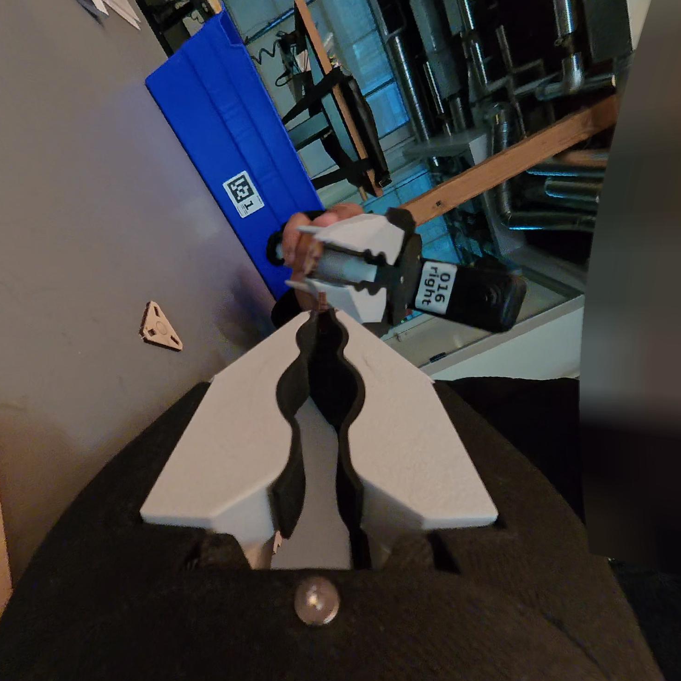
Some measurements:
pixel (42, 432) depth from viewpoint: 10.8 cm
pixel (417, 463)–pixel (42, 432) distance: 11.1 cm
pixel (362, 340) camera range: 11.2 cm
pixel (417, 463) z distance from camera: 7.4 cm
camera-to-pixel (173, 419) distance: 8.2 cm
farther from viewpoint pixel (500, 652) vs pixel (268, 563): pixel (268, 563)
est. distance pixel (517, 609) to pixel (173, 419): 7.1 cm
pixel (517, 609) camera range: 5.0 cm
